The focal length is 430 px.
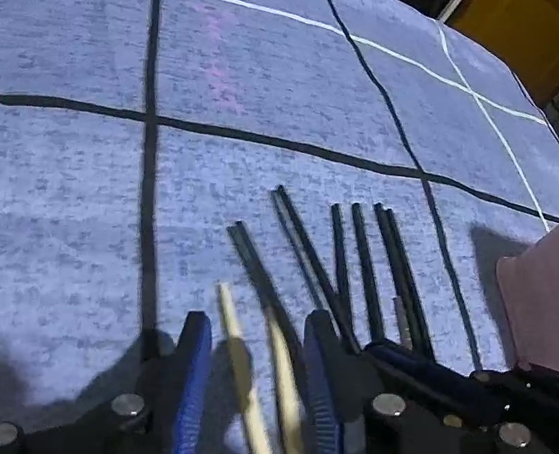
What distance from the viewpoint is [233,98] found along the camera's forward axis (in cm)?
22.1

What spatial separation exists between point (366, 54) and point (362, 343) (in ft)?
0.806

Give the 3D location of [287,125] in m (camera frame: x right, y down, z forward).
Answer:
(0.005, -0.055, 0.227)

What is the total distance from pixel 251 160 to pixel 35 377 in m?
0.135

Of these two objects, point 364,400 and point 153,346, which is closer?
point 364,400

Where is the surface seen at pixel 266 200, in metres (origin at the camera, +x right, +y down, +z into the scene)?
(-0.006, -0.012, 0.193)

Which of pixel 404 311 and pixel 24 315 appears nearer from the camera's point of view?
pixel 24 315

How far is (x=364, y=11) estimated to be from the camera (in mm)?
384

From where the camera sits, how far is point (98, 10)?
21.4 cm

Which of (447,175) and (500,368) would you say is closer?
(500,368)

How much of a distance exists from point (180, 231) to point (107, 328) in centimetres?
5.0

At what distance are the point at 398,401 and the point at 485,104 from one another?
41.6 centimetres

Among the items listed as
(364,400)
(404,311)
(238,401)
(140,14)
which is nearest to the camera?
(364,400)

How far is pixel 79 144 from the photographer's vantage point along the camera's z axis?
0.162m

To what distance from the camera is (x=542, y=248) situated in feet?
0.741

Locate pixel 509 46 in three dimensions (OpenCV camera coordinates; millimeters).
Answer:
(939, -716, 1424)

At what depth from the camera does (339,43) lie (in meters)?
0.315

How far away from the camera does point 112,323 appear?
0.134 metres

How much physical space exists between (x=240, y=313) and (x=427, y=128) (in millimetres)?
215

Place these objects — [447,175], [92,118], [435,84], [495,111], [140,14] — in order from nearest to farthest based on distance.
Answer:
[92,118] < [140,14] < [447,175] < [435,84] < [495,111]

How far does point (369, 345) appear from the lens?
162mm

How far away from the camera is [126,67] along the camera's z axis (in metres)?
0.199

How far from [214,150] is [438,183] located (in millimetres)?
149
